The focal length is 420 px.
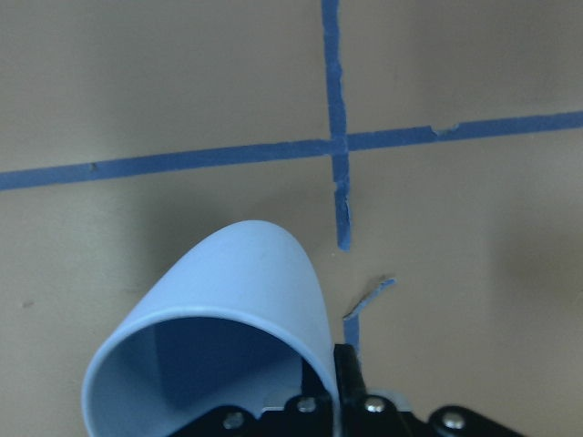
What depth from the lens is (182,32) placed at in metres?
0.226

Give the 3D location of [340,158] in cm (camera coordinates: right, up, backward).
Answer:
(2.7, 3.5, -24.4)

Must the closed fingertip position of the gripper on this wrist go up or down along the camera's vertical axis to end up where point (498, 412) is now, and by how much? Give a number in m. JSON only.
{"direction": "down", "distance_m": 0.072}

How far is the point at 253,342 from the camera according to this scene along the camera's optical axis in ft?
0.653

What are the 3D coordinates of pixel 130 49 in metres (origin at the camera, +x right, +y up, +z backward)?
(-0.087, 0.091, -0.226)

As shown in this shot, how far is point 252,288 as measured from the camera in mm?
133

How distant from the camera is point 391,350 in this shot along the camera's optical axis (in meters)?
0.269

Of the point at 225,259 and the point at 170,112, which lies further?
the point at 170,112

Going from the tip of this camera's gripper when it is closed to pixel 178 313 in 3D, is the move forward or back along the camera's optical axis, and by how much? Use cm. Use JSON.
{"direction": "back", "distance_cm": 4.0}

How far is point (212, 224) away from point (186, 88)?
77 millimetres

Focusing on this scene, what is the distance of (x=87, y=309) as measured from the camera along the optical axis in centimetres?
25.1

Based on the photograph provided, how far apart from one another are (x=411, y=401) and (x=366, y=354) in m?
0.046

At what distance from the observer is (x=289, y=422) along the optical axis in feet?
0.350

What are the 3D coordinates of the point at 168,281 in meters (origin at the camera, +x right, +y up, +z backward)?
(-0.043, -0.021, -0.144)

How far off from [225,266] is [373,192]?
129 mm

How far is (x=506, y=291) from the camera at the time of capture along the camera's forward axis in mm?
267

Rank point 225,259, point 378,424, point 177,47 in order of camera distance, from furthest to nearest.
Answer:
1. point 177,47
2. point 225,259
3. point 378,424

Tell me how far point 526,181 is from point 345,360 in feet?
0.589

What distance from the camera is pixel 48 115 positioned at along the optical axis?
22.9 cm

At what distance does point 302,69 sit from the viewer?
9.19 inches

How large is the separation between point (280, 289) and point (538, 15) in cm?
22.0

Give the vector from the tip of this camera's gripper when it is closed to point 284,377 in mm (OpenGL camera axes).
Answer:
(-16, -9, -18)

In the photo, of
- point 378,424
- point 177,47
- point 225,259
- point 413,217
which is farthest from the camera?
point 413,217

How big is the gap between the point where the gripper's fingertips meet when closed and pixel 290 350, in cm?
3.4

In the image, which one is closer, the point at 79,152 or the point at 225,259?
the point at 225,259

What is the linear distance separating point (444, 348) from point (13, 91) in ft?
0.965

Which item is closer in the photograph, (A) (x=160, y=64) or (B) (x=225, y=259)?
(B) (x=225, y=259)
